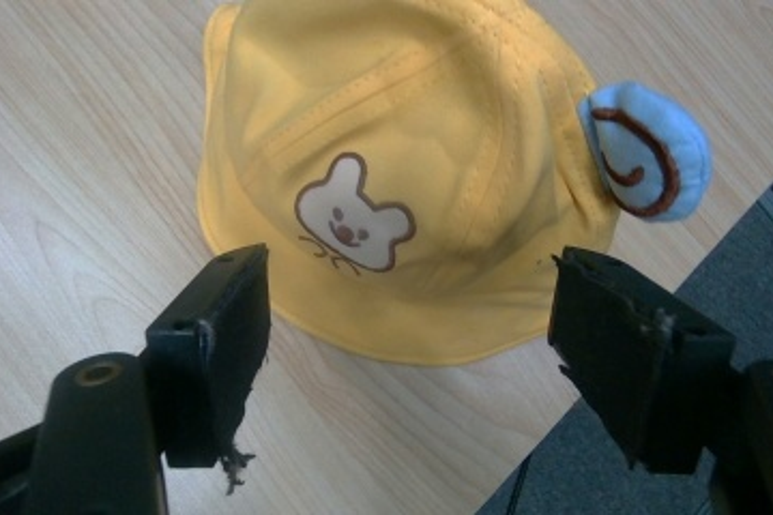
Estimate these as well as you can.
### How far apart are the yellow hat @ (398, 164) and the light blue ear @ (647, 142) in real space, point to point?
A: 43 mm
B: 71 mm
B

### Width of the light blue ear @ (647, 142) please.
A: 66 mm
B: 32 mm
B

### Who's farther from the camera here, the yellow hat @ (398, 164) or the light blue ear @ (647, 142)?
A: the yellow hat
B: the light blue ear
A

